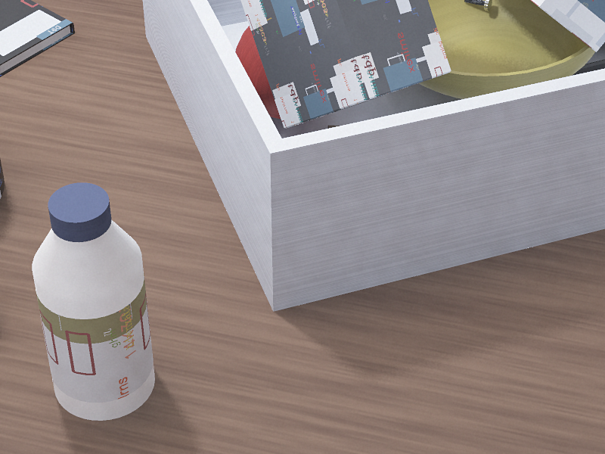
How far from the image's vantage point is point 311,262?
2.585ft

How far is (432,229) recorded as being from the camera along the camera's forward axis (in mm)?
805

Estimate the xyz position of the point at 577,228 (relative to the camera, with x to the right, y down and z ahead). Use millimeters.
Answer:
(171, 1, 849)

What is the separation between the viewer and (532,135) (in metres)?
0.78

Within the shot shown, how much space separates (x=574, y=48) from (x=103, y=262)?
0.42 meters

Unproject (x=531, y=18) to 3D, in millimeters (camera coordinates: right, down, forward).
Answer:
(165, -150, 984)

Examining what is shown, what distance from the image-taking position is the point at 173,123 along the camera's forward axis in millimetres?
936

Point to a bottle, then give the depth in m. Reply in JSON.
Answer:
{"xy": [93, 307], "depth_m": 0.685}

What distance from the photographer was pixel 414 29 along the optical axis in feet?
2.66

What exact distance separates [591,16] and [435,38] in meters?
0.12

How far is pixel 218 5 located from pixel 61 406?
14.65 inches

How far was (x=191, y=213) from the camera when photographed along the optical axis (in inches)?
34.18

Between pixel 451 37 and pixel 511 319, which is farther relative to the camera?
pixel 451 37

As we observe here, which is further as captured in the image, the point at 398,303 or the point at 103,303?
the point at 398,303

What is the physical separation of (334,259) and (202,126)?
150 millimetres

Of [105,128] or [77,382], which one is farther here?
[105,128]

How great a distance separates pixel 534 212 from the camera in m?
0.82

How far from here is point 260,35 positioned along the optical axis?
855mm
